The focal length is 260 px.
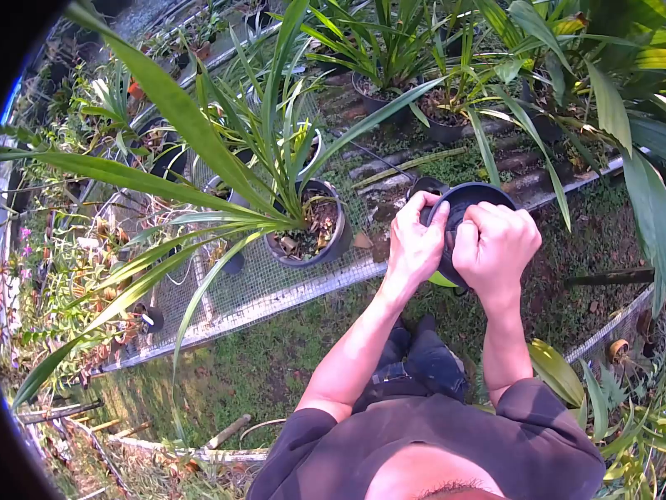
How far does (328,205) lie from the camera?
65.6 centimetres

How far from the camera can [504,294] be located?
233mm

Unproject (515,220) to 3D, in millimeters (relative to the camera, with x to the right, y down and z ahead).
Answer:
(180, -31, 207)

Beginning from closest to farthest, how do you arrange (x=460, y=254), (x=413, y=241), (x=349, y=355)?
(x=460, y=254) → (x=413, y=241) → (x=349, y=355)

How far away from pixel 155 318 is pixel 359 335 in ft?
3.102

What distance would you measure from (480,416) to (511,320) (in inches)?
5.23

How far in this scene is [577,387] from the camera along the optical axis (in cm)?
35.5

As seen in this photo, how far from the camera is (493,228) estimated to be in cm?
21.1

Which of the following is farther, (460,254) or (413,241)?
(413,241)

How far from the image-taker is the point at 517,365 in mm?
273

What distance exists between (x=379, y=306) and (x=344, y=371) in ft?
0.392

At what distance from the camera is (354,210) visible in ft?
2.463

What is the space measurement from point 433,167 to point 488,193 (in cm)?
43.0

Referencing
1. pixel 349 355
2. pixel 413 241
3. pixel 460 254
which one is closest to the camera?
pixel 460 254

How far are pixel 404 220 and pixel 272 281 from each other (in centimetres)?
59.2

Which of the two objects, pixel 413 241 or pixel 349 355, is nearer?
pixel 413 241

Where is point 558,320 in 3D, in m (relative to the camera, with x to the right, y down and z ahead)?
(1.318, 0.422, 1.037)

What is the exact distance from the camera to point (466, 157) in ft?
2.200

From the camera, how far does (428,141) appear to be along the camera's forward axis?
712 mm

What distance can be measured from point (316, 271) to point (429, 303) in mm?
792

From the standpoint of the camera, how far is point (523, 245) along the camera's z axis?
208 millimetres

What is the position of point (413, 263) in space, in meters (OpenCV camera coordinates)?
(0.094, 0.016, 0.291)
